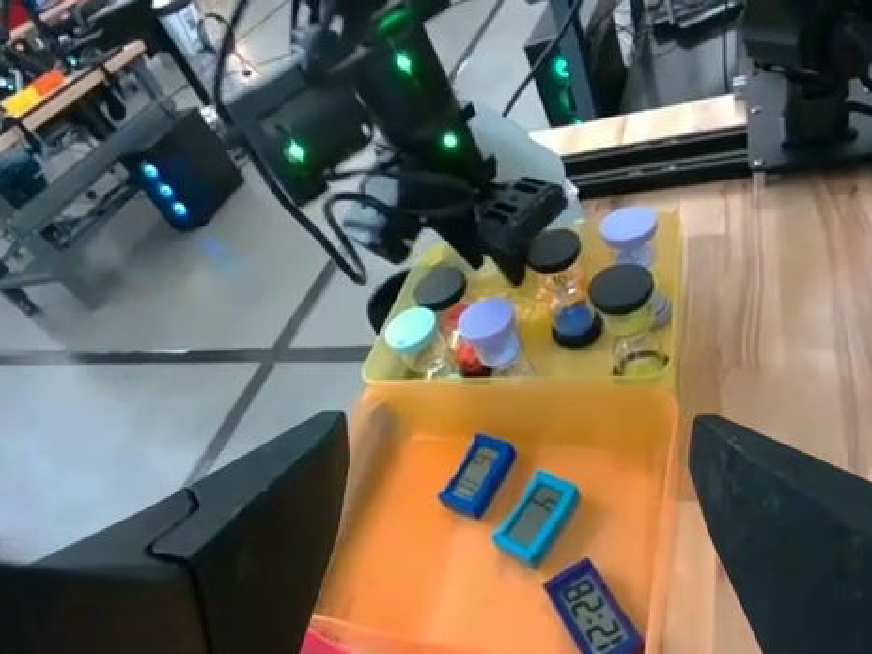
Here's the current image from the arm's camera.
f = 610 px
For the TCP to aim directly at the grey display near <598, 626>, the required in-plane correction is 62 millimetres right and 225 millimetres down.
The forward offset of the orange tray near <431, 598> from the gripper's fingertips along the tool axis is 241 millimetres.
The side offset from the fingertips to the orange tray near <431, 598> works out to 42 millimetres left.
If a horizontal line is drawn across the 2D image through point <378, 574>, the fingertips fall above it.
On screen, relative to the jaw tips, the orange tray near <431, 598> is lower.
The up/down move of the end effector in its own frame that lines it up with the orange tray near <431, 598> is 256 millimetres down.
